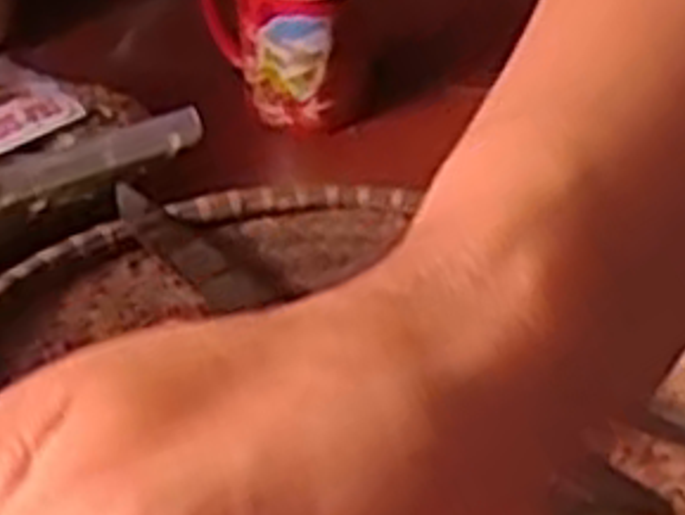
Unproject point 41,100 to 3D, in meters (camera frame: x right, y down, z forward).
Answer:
(-0.154, -0.080, 0.752)

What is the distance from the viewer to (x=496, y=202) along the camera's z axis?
8.18 inches

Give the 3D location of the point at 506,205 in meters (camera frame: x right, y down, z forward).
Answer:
(0.023, -0.007, 0.206)

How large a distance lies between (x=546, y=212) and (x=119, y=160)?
0.56 meters

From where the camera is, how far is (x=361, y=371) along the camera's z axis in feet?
0.57

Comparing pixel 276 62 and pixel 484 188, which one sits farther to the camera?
pixel 276 62

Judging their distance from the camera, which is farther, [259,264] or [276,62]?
[276,62]

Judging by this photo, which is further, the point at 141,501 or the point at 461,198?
the point at 461,198

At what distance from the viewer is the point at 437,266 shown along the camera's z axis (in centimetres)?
19.6

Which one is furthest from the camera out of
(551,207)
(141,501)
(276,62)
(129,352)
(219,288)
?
(276,62)

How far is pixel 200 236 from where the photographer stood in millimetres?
735

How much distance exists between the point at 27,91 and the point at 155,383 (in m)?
0.62

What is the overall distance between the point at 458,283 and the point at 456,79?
28.03 inches

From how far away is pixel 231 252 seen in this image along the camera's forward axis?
0.73 metres

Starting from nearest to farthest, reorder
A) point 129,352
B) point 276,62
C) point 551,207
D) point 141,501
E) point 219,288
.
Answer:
point 141,501 → point 129,352 → point 551,207 → point 219,288 → point 276,62

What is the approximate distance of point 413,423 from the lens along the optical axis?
0.547 ft

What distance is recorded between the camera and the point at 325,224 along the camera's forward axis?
2.449ft

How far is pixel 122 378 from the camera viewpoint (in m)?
0.17

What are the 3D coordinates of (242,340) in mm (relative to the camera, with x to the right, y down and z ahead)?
(-12, 10, 177)

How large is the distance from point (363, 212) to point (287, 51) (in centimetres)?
12.5

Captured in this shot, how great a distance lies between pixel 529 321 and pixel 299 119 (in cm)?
65.9

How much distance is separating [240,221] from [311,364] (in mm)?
580

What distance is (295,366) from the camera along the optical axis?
0.17m
